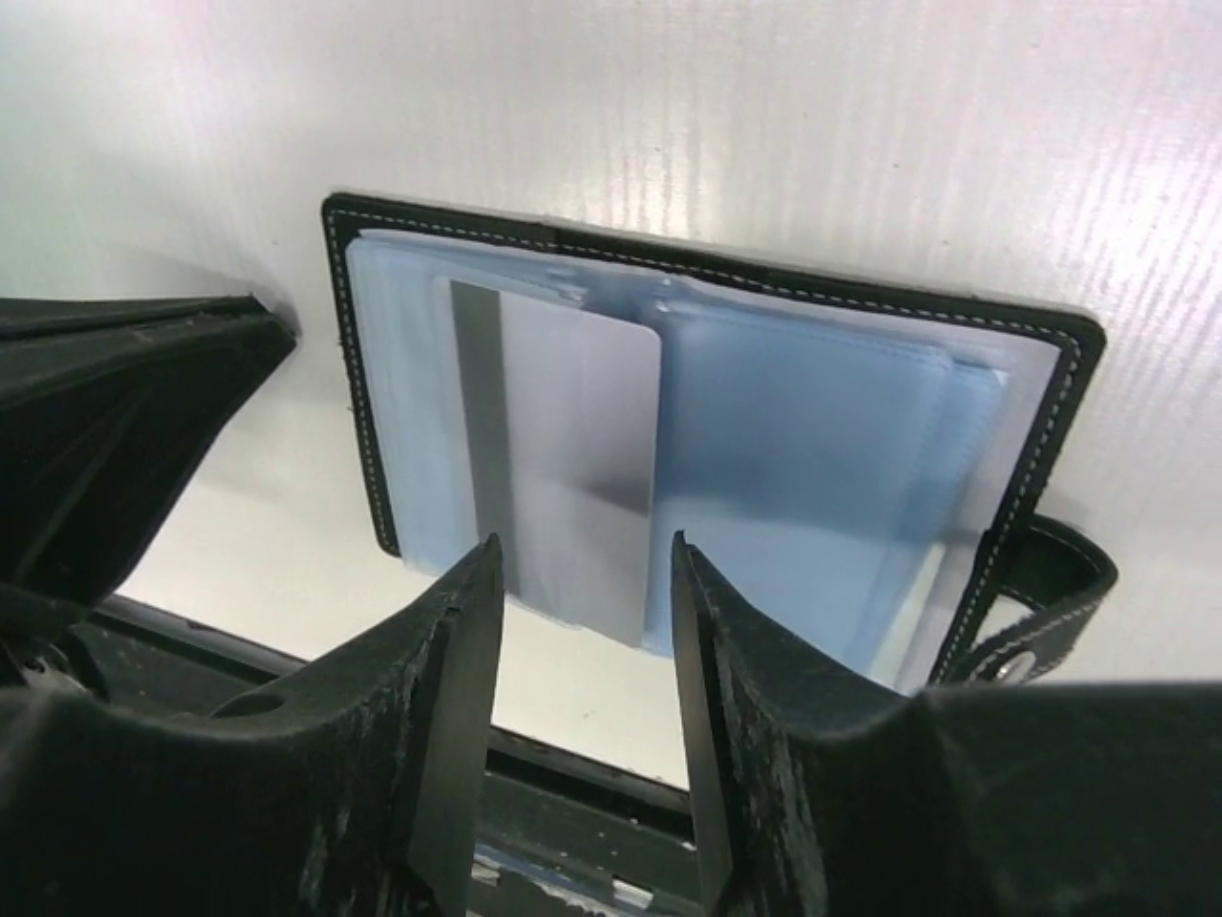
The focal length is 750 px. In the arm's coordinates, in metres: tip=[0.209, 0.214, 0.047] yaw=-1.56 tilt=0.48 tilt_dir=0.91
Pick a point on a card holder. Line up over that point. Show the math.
Card holder: pixel (587, 396)
Where the gripper would land: (632, 490)
Gap right in the picture: about -0.010 m
Gap up in the picture: about 0.022 m
Picture right, in the arm's axes = (cos(yaw), sin(yaw)) = (cos(-1.56), sin(-1.56)) = (0.011, -1.000)
Picture up, in the arm's axes = (-sin(yaw), cos(yaw)) = (1.000, 0.011)
Move = gap right * picture right + gap up * picture up = -0.010 * (0.011, -1.000) + 0.022 * (1.000, 0.011) = (0.022, 0.010) m
Target = tip + move = (0.209, 0.214) + (0.022, 0.010) = (0.231, 0.224) m
Distance to move = sqrt(0.022^2 + 0.010^2) = 0.024 m
Lined up before moving (within 0.02 m)? 0.024 >= 0.02, so no
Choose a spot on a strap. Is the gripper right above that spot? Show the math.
Strap: pixel (1062, 574)
Where the gripper would land: (632, 490)
Gap right in the picture: about 0.088 m
Gap up in the picture: about 0.001 m
Picture right, in the arm's axes = (cos(yaw), sin(yaw)) = (cos(-1.56), sin(-1.56)) = (0.011, -1.000)
Picture up, in the arm's axes = (-sin(yaw), cos(yaw)) = (1.000, 0.011)
Move = gap right * picture right + gap up * picture up = 0.088 * (0.011, -1.000) + 0.001 * (1.000, 0.011) = (0.002, -0.088) m
Target = tip + move = (0.209, 0.214) + (0.002, -0.088) = (0.211, 0.126) m
Distance to move = sqrt(0.002^2 + (-0.088)^2) = 0.088 m
Lined up (within 0.02 m)? 0.088 >= 0.02, so no
